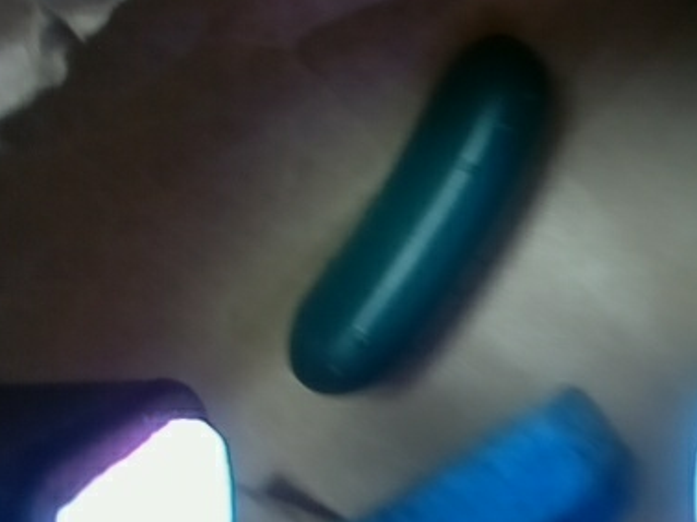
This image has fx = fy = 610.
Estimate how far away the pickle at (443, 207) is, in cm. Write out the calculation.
True size ≈ 7.4 cm
Edges: (328, 394), (537, 55)
Apparent size = √((537 - 328)² + (394 - 55)²) = 398 px
Depth = focal length × true size / apparent size = 610 × 7.4 / 398 = 11.3 cm
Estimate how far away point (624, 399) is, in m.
0.112
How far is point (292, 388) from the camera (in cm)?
12.8
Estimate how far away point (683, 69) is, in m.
0.117
